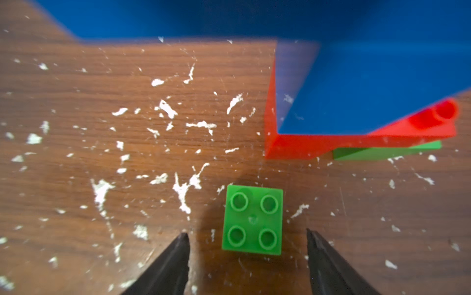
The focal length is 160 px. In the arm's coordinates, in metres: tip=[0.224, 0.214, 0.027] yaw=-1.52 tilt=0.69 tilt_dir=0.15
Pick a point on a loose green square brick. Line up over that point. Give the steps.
Loose green square brick: at (252, 220)
Where the gripper would land: (244, 243)
Gap right in the picture ~ 0.005 m
Gap up in the picture ~ 0.013 m
Picture right, in the arm's axes = (cos(yaw), sin(yaw)) = (cos(-1.52), sin(-1.52)) = (0.051, -0.999)
Picture up, in the arm's axes = (-sin(yaw), cos(yaw)) = (0.999, 0.051)
Move = gap right * picture right + gap up * picture up = 0.005 * (0.051, -0.999) + 0.013 * (0.999, 0.051) = (0.013, -0.004) m
New position = tip + move = (0.224, 0.214) + (0.013, -0.004) = (0.237, 0.210) m
Length of the move = sqrt(0.013**2 + (-0.004)**2) = 0.014 m
Lined up before the move (within 0.02 m)? 0.014 < 0.02, so yes
